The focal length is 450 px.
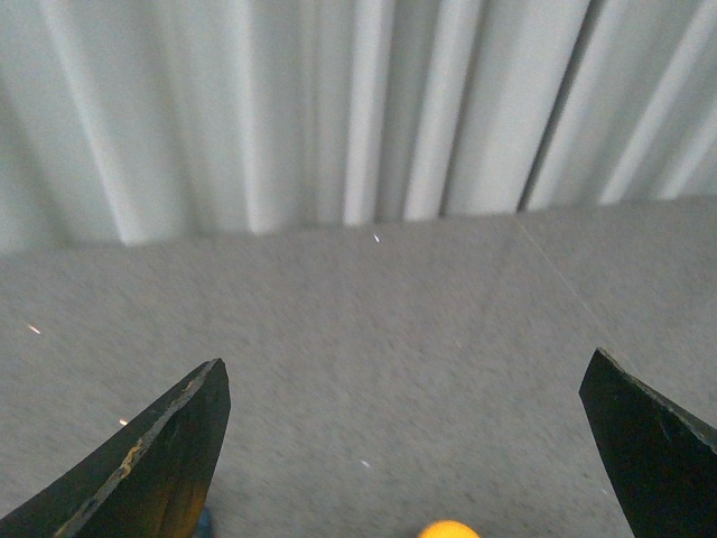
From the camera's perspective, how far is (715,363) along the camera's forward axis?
444mm

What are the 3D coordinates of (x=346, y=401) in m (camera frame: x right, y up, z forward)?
(-0.010, -0.106, 0.377)

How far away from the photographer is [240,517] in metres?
0.300

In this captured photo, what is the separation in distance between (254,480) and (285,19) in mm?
395

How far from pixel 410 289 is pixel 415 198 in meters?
0.145

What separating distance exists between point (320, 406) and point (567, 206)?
0.493 metres

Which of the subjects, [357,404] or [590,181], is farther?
[590,181]

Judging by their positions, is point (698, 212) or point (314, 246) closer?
point (314, 246)

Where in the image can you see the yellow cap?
(448, 529)

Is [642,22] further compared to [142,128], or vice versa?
[642,22]

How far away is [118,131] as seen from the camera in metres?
0.426

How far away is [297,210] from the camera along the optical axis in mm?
553

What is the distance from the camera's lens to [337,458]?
1.108ft

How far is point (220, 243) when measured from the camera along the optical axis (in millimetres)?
531

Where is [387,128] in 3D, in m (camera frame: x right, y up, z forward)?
(0.034, 0.172, 0.521)

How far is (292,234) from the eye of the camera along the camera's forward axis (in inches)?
21.89

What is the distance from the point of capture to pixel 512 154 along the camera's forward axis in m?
0.566

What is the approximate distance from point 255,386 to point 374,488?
13.0cm
